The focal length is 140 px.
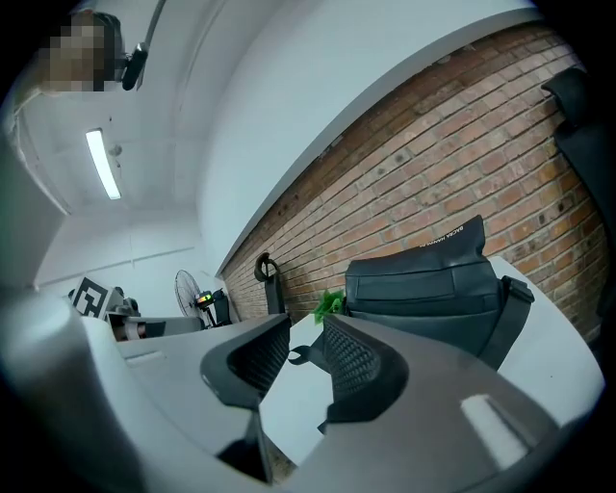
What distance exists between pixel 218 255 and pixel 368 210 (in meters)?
1.94

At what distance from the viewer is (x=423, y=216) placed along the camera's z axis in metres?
0.42

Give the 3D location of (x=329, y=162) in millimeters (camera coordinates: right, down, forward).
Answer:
(106, -384, 628)

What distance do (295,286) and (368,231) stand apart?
629mm

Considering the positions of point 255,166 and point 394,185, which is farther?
point 255,166

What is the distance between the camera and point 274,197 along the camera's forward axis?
836mm

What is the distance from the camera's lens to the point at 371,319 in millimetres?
250

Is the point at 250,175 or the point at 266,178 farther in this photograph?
the point at 250,175

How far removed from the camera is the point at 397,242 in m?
0.50

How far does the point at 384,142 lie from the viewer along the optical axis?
44.9 cm

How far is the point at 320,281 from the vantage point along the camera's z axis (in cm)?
81.5

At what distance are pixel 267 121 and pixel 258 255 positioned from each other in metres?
1.04

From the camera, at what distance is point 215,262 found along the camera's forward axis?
205.5 centimetres

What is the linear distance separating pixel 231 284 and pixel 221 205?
1368 millimetres

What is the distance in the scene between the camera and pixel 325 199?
689mm

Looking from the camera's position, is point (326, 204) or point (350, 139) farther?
point (326, 204)

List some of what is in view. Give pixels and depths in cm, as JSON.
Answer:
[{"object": "bag", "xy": [424, 289], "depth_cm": 16.8}]

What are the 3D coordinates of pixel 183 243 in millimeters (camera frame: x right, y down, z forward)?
(-2349, -10, 2264)
